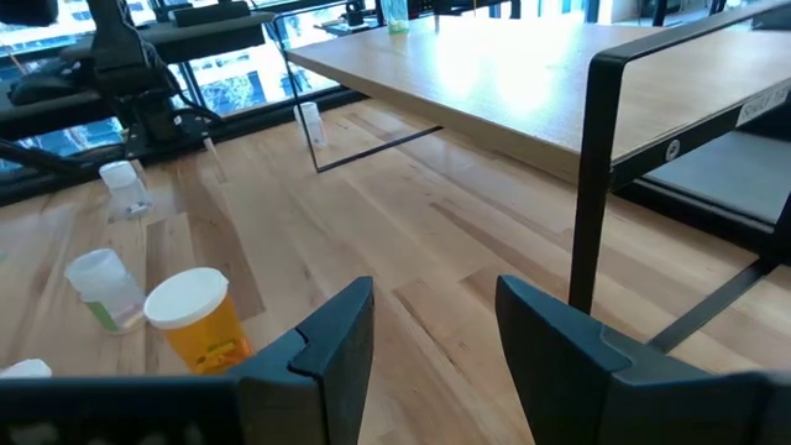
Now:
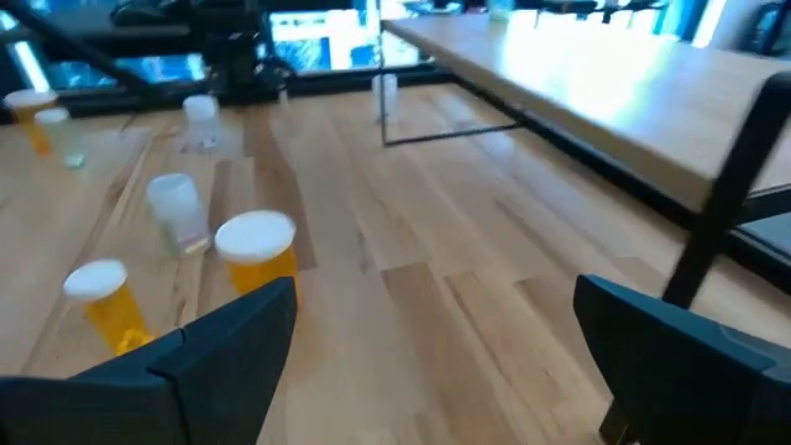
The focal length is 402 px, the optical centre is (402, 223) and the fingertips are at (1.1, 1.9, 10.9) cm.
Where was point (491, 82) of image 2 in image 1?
[391, 95]
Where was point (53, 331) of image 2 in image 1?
out of view
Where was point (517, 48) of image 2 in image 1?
[420, 56]
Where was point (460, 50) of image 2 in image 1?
[360, 69]
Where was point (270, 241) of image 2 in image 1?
[203, 299]
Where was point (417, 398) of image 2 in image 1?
[381, 419]
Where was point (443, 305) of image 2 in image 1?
[395, 320]
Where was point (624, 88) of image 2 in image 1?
[535, 75]
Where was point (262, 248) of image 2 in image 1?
[196, 308]
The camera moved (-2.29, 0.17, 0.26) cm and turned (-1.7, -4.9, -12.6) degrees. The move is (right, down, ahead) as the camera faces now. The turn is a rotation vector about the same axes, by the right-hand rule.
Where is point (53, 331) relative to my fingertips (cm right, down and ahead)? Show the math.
Same point in image 1: out of view, so can't triangulate
Estimated depth ≈ 24.5 cm
Right of the camera ≈ -21.6 cm
Down from the camera ≈ 6.7 cm
Offset = (right, down, depth) - fingertips = (-21.6, 6.7, 24.5) - (1.1, 1.9, 10.9) = (-22.7, 4.8, 13.6) cm
Between the fingers? no
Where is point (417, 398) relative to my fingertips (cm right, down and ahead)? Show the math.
Same point in image 1: (381, 419)
Lens distortion: small
Without the rotation = (381, 419) rotated by (1.7, 4.9, 12.6) degrees = (375, 398)
Parallax in x = 375 - 417 = -42 px
Pixels from centre = 375 - 402 = -27 px
Depth = (focal length · move right - pixels from centre · move ahead) / parallax = (402 · (-2.29) - (-27) · 0.26) / (-42) = (-920.58 - (-7.02)) / (-42) = -913.56 / (-42) = 21.8 cm
Right of the camera = (x - centre x) · depth / focal length = (417 - 402) · 21.8 / 402 = 0.8 cm
Down from the camera = (y - centre y) · depth / focal length = (398 - 223) · 21.8 / 402 = 9.5 cm
Offset = (right, down, depth) - fingertips = (0.8, 9.5, 21.8) - (1.1, 1.9, 10.9) = (-0.3, 7.6, 10.9) cm
Between the fingers? no
